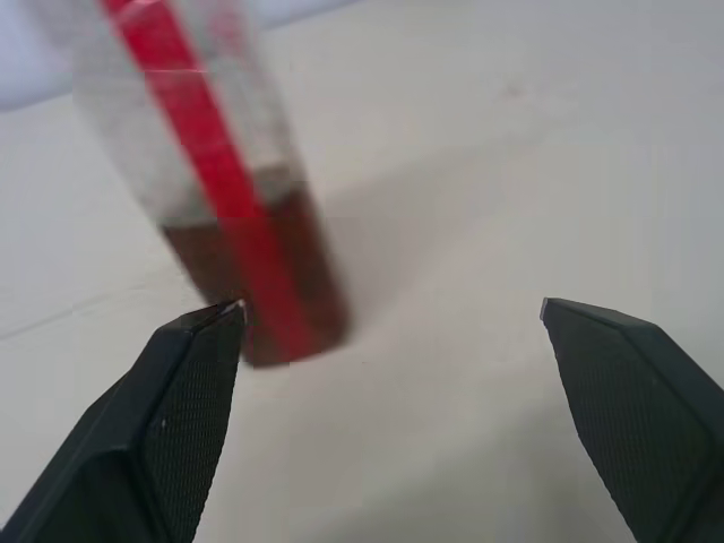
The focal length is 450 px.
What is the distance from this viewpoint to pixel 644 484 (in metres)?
0.067

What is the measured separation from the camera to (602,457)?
3.06 inches

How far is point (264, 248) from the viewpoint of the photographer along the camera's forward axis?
13.3cm

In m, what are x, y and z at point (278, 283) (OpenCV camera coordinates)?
(-0.027, 0.003, 0.142)

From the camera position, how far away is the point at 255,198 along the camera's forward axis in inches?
4.91

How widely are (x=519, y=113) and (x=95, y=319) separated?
250 millimetres

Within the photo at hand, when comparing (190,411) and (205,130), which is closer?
(190,411)

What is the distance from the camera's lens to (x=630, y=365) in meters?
0.070

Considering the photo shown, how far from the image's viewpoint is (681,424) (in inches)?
2.40

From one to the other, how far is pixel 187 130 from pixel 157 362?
67 mm

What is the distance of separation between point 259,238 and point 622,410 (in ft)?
0.324

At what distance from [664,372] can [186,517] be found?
7.5cm

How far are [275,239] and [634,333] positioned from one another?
0.311 feet

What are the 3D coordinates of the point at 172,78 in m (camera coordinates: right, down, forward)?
(-0.045, -0.046, 0.104)

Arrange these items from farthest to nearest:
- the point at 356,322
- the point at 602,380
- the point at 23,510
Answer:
the point at 356,322, the point at 602,380, the point at 23,510

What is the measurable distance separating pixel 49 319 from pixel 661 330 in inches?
9.45

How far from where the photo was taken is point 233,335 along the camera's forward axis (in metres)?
0.094

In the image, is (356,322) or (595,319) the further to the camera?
(356,322)

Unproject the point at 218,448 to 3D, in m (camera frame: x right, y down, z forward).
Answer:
(-0.026, 0.032, 0.081)

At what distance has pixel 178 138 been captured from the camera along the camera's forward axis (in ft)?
0.367

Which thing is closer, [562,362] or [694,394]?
[694,394]

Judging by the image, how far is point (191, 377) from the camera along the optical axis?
0.235 ft

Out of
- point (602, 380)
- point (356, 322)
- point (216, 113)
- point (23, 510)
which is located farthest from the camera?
point (356, 322)
